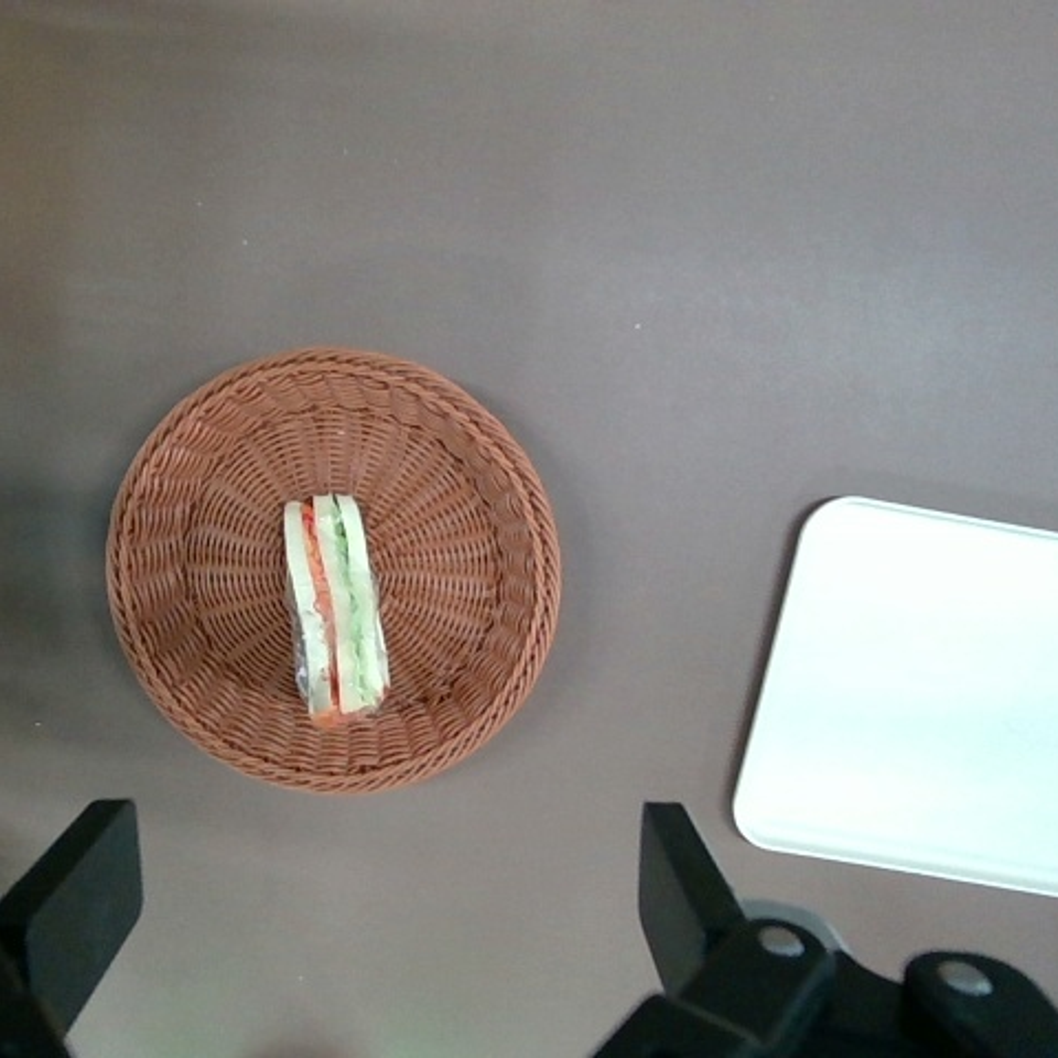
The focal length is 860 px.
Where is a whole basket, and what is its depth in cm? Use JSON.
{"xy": [190, 662], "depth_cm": 58.7}
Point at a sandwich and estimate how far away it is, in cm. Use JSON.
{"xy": [333, 607], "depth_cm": 51.6}
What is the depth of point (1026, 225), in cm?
55.4
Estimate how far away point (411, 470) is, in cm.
57.7
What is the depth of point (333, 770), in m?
0.57
